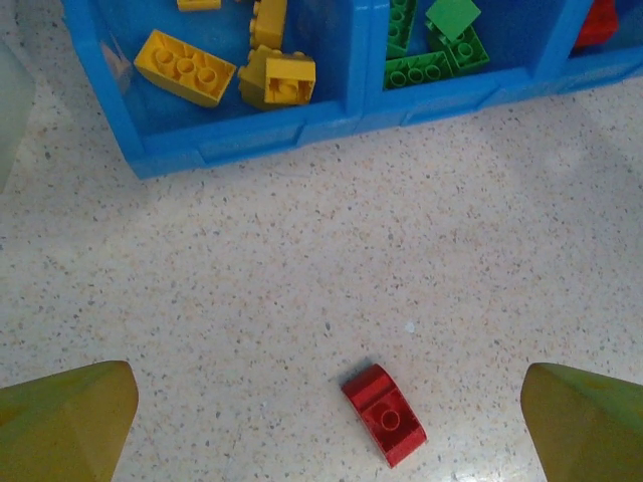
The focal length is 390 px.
Which way and how far, on each of its three axes, should the hand travel to reach the yellow brick near (175,65)? Say it as you would aloud.
Left eleven centimetres, up six centimetres and forward twenty-four centimetres
How far apart are the jaw tips and the big green brick near (403,19)? Say it as you would aloud.
Thirty-two centimetres
How far is the fingertip position from the small green brick near (449,17)? Say it as you would aloud.
Thirty-one centimetres
